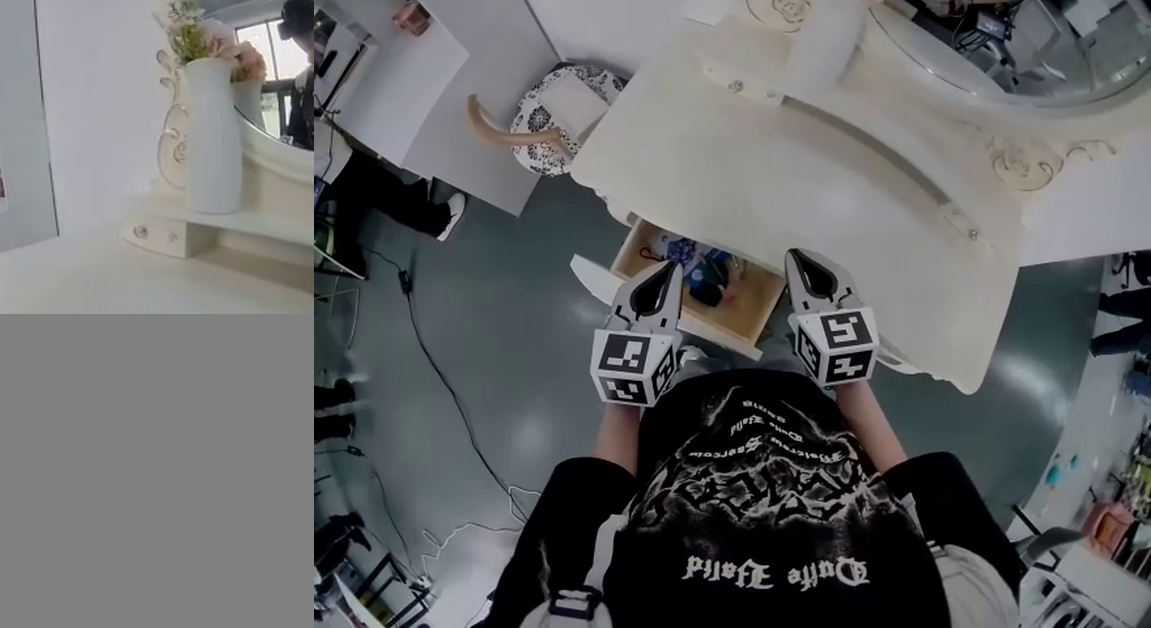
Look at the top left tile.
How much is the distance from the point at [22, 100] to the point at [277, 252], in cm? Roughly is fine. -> ~111 centimetres
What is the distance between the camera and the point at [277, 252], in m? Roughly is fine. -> Looks like 0.36 metres.
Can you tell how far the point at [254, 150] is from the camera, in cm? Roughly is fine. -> 40 centimetres or so.
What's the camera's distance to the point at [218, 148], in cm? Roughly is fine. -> Somewhere near 36 centimetres.
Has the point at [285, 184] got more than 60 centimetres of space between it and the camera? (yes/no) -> No.
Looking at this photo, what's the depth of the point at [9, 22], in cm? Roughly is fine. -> Around 91 centimetres.
